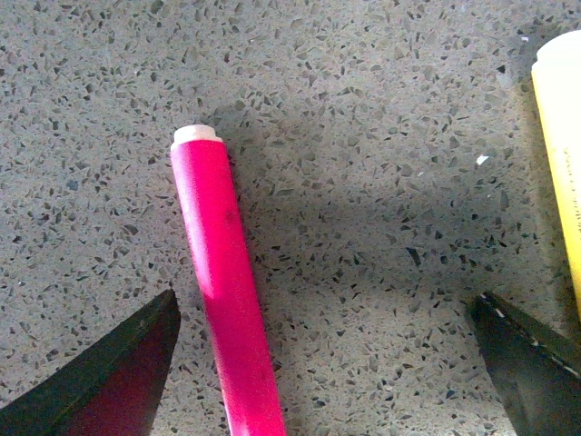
Sweeping your eyes right to left across the picture, which one do you see second, the pink pen at (201, 165) or the yellow marker at (557, 67)?
Answer: the pink pen
Does moving the pink pen at (201, 165) leftward, as the camera sees it, eat into the gap between it and the yellow marker at (557, 67)?
Answer: no
With image rows numbered from the top starting at zero, is the row number of the pink pen at (201, 165) larger than that of the yellow marker at (557, 67)?
Answer: yes
